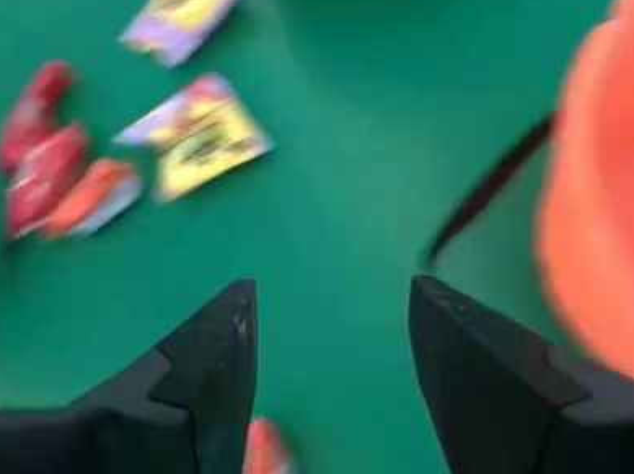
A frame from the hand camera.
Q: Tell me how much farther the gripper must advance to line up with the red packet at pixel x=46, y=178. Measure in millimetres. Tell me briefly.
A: Something like 246mm.
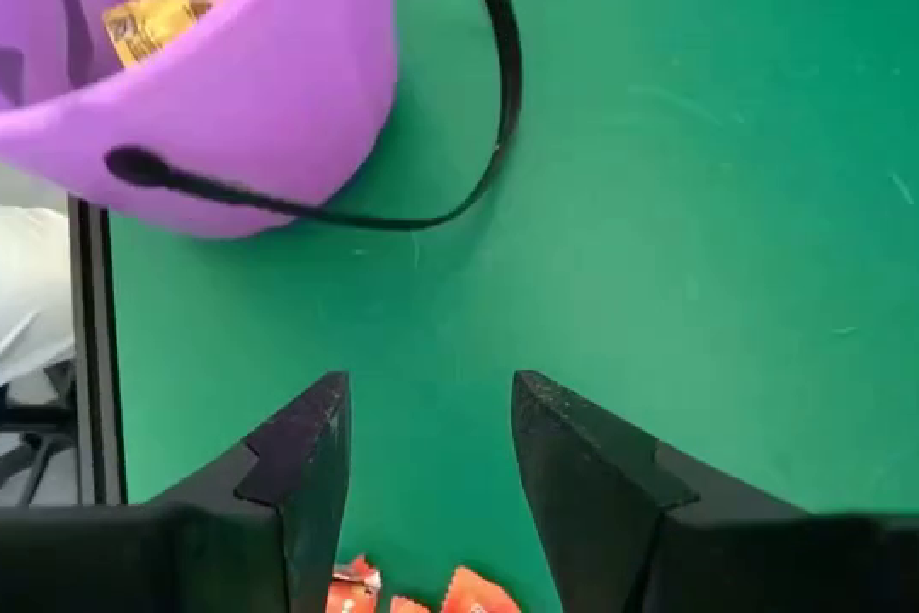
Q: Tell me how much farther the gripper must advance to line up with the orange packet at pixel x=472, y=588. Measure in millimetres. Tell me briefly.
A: Something like 58mm.
